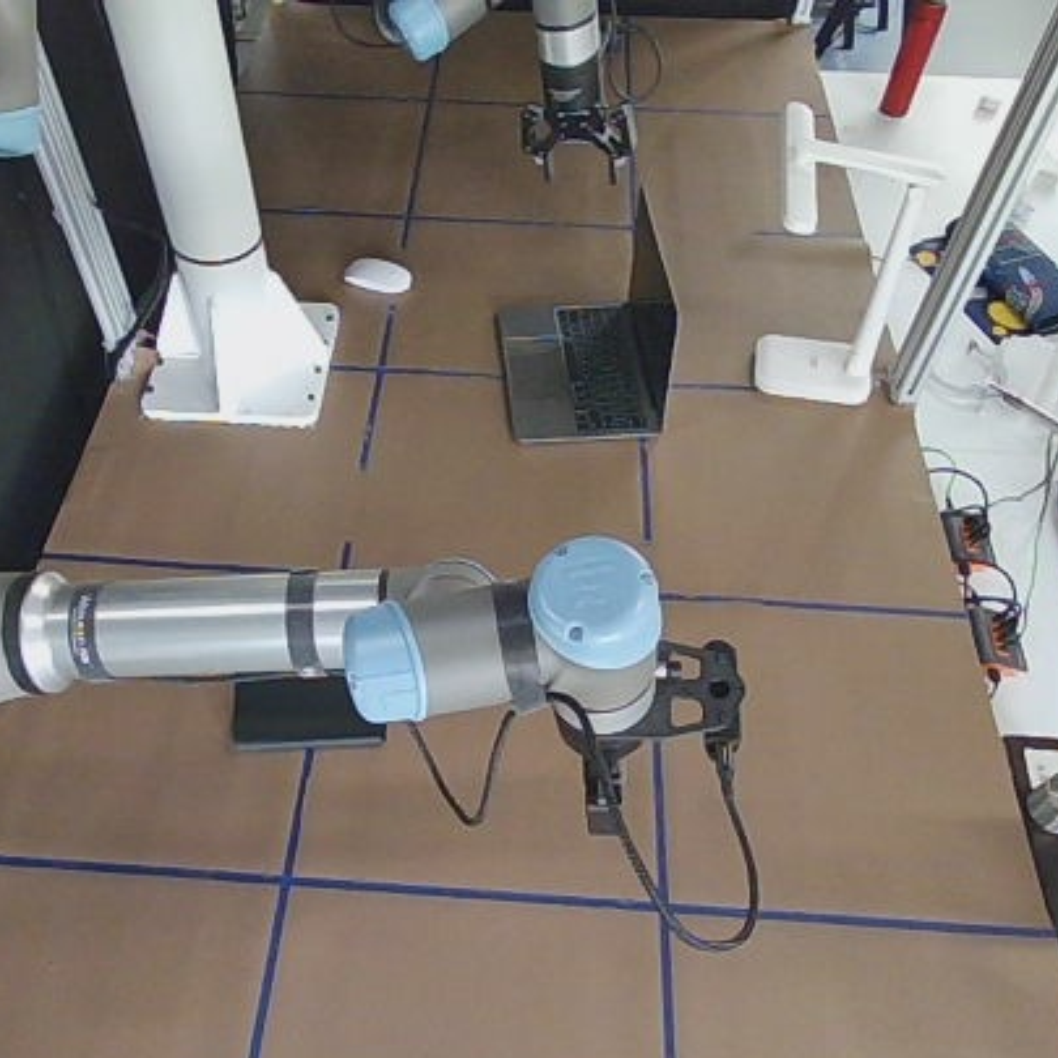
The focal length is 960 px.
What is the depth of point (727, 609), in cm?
122.7
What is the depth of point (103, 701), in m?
1.150
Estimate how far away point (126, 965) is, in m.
0.976
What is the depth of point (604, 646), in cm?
54.5
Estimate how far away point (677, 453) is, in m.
1.387
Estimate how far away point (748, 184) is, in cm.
177.6
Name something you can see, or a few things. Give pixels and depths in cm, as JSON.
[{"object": "white computer mouse", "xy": [361, 272], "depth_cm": 160.0}, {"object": "red cylinder", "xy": [910, 56], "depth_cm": 204.2}, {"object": "orange black adapter box", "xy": [970, 536], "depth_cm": 137.6}, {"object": "navy space pattern pouch", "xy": [1022, 288], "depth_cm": 172.3}, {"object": "white mounting pole", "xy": [236, 343], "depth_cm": 137.6}, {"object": "white desk lamp", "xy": [787, 367], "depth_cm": 145.3}]
